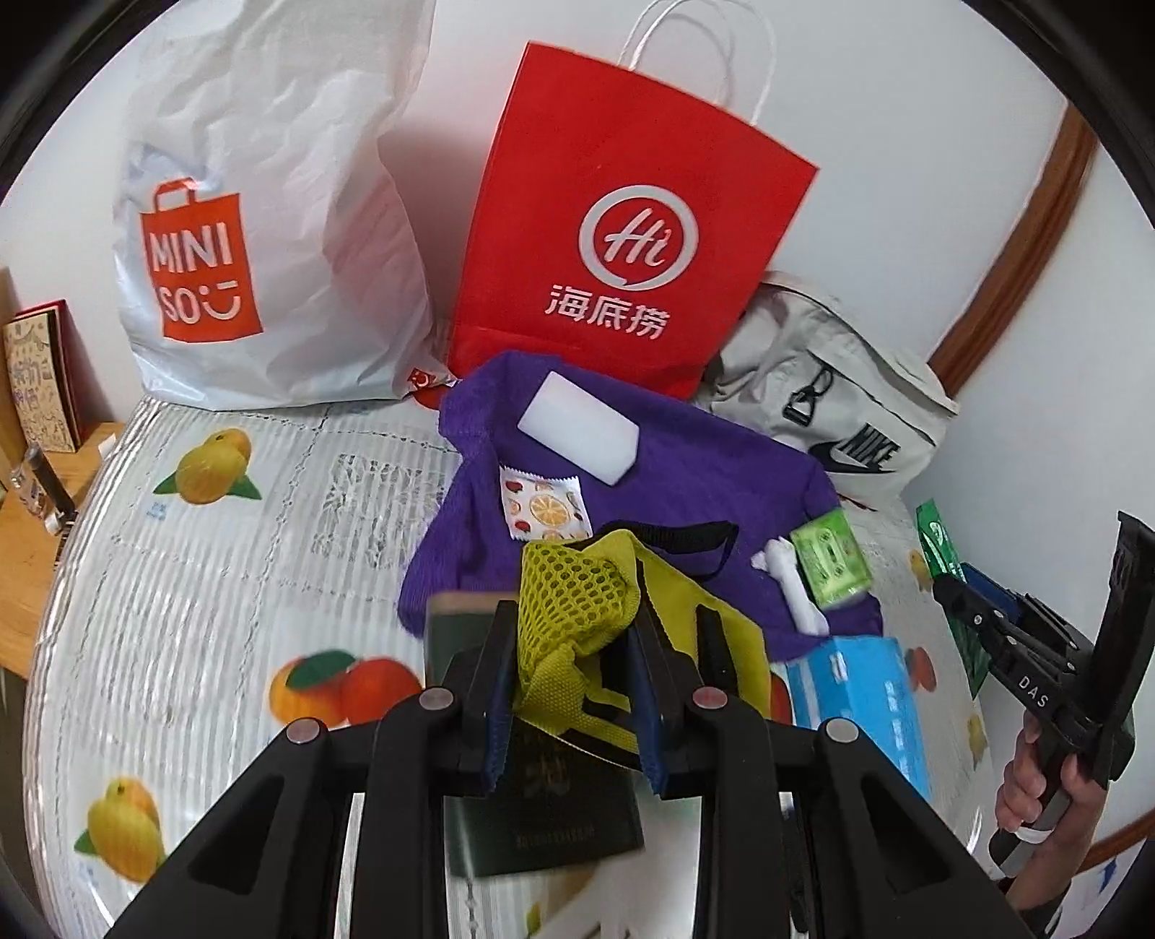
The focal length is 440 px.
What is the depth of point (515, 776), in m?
0.142
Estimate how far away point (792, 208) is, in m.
0.250
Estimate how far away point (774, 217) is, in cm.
25.7
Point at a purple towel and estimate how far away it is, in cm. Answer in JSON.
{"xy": [699, 467], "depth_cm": 38.0}
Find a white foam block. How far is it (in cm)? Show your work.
Position in the image: (563, 415)
Edge pixels: (533, 398), (634, 462)
Apparent span = √((634 - 533)² + (462 - 398)²) = 120 px
Real span ≈ 8.3 cm
Depth = focal length × real span / apparent span = 440 × 8.3 / 120 = 30.4 cm
